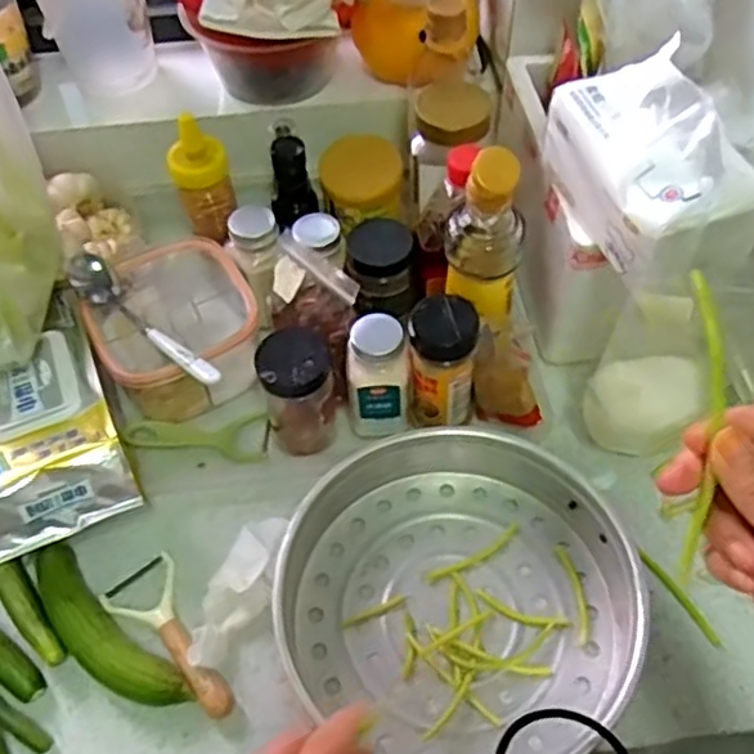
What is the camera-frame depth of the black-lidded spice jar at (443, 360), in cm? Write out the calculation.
Edge pixels: (443, 294), (443, 426)
True span across the view ≈ 10.8 cm
Apparent span = 426 - 294 = 132 px
Focal length ≈ 790 px
Depth = focal length × true span / apparent span = 790 × 10.8 / 132 = 64.6 cm
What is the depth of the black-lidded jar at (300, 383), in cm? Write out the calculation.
Edge pixels: (284, 328), (316, 453)
True span across the view ≈ 10.9 cm
Apparent span = √((316 - 284)² + (453 - 328)²) = 129 px
Depth = focal length × true span / apparent span = 790 × 10.9 / 129 = 66.8 cm
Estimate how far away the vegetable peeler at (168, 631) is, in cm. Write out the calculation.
Edge pixels: (130, 574), (228, 714)
True span across the view ≈ 12.8 cm
Apparent span = √((228 - 130)² + (714 - 574)²) = 171 px
Depth = focal length × true span / apparent span = 790 × 12.8 / 171 = 59.1 cm
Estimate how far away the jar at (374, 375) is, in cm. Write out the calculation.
Edge pixels: (378, 313), (378, 438)
True span across the view ≈ 10.5 cm
Apparent span = 438 - 313 = 125 px
Depth = focal length × true span / apparent span = 790 × 10.5 / 125 = 66.4 cm
